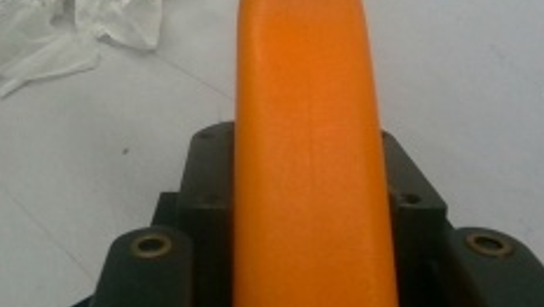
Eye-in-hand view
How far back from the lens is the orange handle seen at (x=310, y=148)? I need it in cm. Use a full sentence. Seen from the camera, the orange handle seen at (x=310, y=148) lies at a depth of 7.8 centimetres.
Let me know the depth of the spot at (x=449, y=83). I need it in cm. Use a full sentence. Measured from the camera, the spot at (x=449, y=83) is 21.7 centimetres away.
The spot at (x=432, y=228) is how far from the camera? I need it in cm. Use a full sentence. From the lens, the spot at (x=432, y=228) is about 8.0 centimetres away.
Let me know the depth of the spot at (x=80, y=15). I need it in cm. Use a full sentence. The distance from the camera to the spot at (x=80, y=15) is 25.4 centimetres.
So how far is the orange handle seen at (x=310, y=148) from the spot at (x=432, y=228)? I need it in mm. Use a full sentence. Measured in 3D, the distance from the orange handle seen at (x=310, y=148) to the spot at (x=432, y=228) is 22 millimetres.
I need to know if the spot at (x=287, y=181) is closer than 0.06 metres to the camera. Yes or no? No
